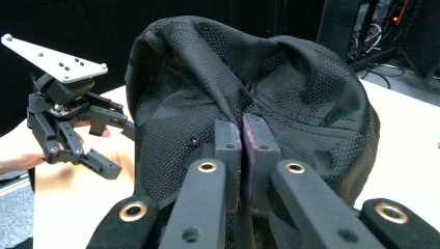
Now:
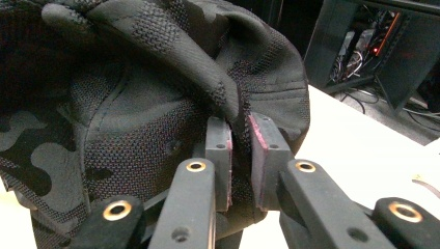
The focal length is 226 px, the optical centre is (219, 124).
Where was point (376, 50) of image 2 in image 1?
[396, 19]
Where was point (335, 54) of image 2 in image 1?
[350, 30]
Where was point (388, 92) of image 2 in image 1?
[414, 62]
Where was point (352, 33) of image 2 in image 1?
[366, 6]
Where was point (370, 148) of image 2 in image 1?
[390, 120]
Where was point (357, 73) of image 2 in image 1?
[377, 46]
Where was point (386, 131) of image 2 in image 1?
[406, 100]
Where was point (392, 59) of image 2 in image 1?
[416, 26]
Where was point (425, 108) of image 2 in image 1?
out of view
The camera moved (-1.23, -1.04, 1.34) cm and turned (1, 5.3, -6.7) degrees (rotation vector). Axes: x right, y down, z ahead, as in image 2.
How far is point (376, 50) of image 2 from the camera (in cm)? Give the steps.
In image 1: (396, 19)
Lens distortion: small
Corrected for the turn = (396, 19) rotated by (-1, -5.3, 6.7) degrees = (373, 49)
Disparity in x = 373 - 376 = -3 px, too small to triangulate
Depth by eye ≈ 173.2 cm
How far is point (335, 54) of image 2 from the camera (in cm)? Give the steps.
In image 1: (350, 30)
Lens distortion: small
Corrected for the turn = (350, 30) rotated by (-1, -5.3, 6.7) degrees = (332, 53)
Disparity in x = 332 - 335 = -3 px, too small to triangulate
Depth by eye ≈ 142.3 cm
